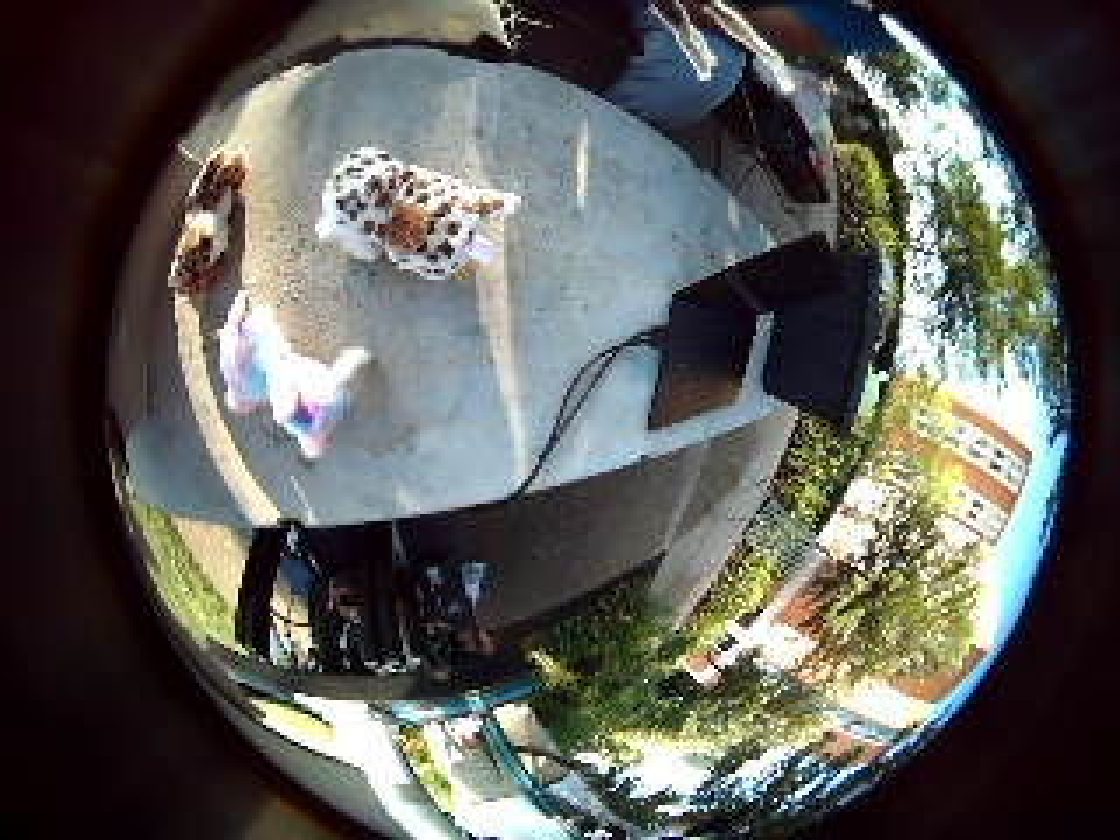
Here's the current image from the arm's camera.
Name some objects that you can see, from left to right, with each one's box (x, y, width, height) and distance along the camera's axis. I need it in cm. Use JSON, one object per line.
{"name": "spotted plush toy", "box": [315, 147, 207, 133], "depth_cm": 13.3}
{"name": "black laptop", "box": [648, 234, 192, 196], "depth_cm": 48.4}
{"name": "green bush", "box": [690, 542, 90, 106], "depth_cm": 344.9}

